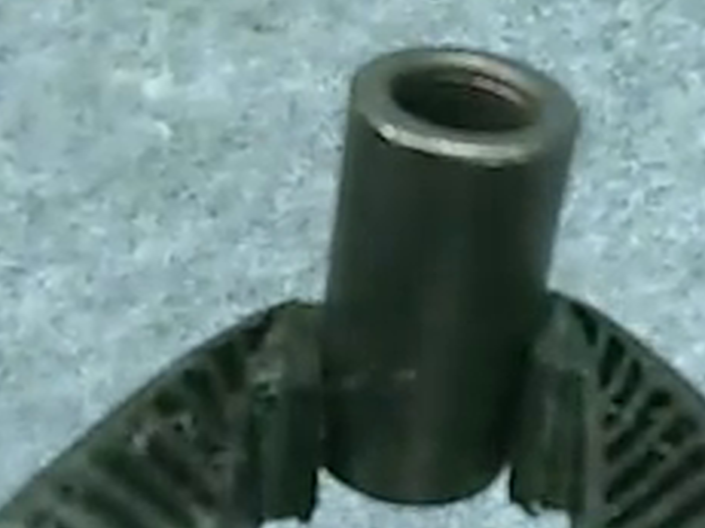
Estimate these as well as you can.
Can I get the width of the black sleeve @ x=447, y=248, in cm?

The black sleeve @ x=447, y=248: about 1.8 centimetres.

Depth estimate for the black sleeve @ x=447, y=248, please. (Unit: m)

0.108 metres, roughly.

